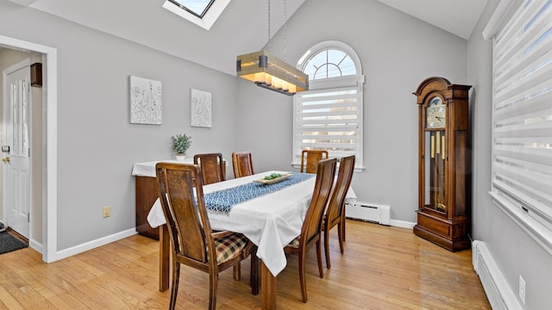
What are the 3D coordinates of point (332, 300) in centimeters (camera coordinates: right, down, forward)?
(42, 108, 209)

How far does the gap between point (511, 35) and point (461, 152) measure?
1485 millimetres

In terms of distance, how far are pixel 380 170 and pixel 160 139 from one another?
3.09 m

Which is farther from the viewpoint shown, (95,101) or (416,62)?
(416,62)

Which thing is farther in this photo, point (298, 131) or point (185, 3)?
point (298, 131)

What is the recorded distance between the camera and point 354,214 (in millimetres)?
4141

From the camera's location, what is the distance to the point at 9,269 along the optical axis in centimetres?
255

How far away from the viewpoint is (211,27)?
397 cm

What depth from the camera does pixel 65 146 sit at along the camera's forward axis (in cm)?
280

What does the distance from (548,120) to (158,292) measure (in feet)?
8.82

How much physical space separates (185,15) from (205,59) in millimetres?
868

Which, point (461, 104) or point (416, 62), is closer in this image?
point (461, 104)

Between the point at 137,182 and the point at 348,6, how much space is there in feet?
12.6

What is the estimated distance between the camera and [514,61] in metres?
1.79

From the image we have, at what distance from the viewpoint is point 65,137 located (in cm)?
280

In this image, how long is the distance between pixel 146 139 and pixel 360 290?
3.02 m

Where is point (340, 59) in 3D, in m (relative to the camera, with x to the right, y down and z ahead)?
(0.98, -1.46, 4.30)

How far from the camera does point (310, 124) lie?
14.8ft

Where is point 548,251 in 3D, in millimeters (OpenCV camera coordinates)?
(1233, 440, 1271)

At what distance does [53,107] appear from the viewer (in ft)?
8.79

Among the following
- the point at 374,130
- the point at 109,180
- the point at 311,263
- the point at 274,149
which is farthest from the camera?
the point at 274,149

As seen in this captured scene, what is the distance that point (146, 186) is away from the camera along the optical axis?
3373mm

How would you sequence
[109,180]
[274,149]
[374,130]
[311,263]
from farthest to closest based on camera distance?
1. [274,149]
2. [374,130]
3. [109,180]
4. [311,263]
